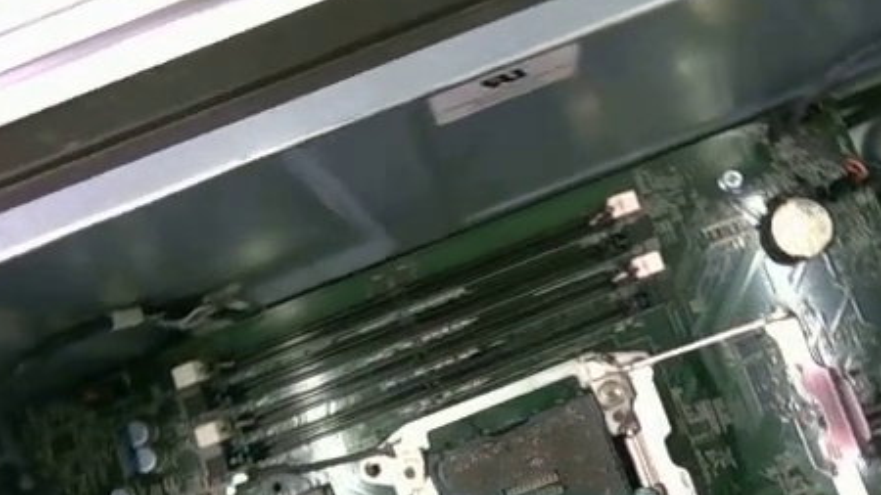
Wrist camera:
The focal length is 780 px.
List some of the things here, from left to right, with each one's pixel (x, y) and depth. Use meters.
black cable: [186, 314], 0.236 m
black cable: [259, 472], 0.256 m

